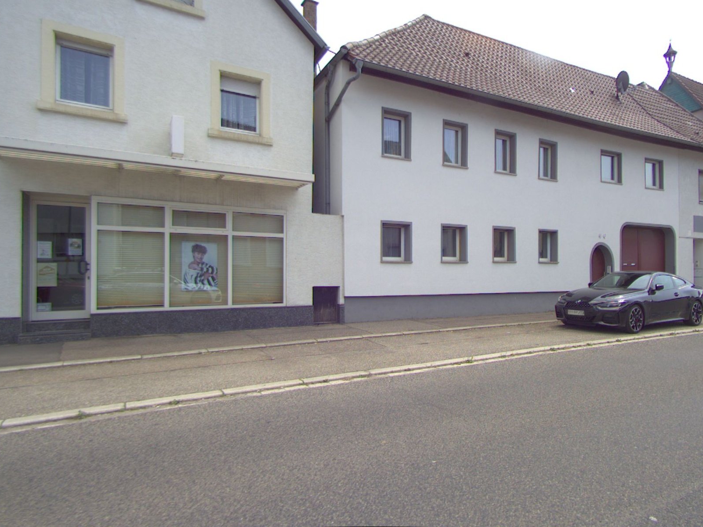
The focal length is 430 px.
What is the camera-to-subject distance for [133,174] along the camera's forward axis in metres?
8.58

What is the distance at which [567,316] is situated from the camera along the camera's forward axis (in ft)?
33.2

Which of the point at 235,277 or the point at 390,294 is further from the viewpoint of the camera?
the point at 390,294

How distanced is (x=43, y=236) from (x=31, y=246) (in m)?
1.65

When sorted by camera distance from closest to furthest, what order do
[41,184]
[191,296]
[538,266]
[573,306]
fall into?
[41,184]
[191,296]
[573,306]
[538,266]

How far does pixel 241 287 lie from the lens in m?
9.71

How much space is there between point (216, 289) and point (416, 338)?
14.3 ft

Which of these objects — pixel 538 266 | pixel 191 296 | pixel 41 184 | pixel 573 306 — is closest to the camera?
pixel 41 184

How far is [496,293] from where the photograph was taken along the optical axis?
1281 centimetres

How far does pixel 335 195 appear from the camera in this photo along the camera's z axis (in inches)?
422

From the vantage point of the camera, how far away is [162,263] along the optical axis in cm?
880

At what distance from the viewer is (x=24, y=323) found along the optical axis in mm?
7928

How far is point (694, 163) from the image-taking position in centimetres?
1692

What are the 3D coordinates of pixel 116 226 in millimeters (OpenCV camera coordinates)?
(-4420, -672, 8452)

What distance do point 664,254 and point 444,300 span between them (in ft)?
35.5

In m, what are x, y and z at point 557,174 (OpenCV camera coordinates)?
(6.77, -2.81, 13.85)

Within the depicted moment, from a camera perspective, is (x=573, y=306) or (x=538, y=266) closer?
(x=573, y=306)

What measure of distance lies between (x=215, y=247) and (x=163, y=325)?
1848 mm

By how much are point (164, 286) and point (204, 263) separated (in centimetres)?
91

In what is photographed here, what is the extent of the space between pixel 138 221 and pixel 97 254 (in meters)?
0.94

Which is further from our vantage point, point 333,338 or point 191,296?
point 191,296

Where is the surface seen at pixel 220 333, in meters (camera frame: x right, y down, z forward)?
(-2.54, 1.33, 8.61)

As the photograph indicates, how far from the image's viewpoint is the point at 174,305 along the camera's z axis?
8887 millimetres
